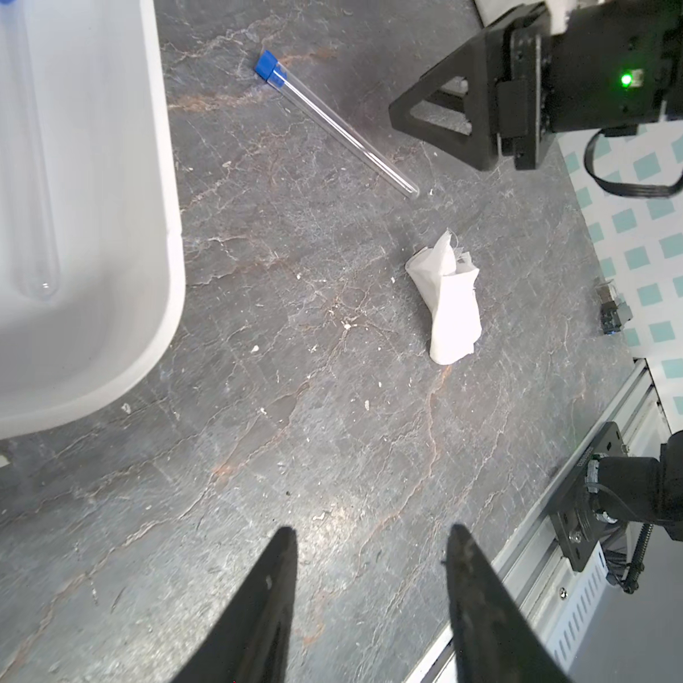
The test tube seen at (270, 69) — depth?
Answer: Depth: 27.5 cm.
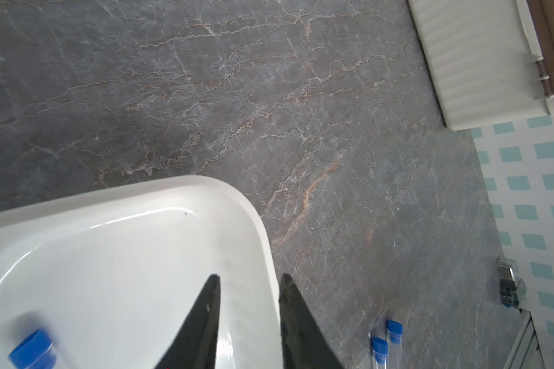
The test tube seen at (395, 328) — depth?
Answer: Depth: 27.5 cm.
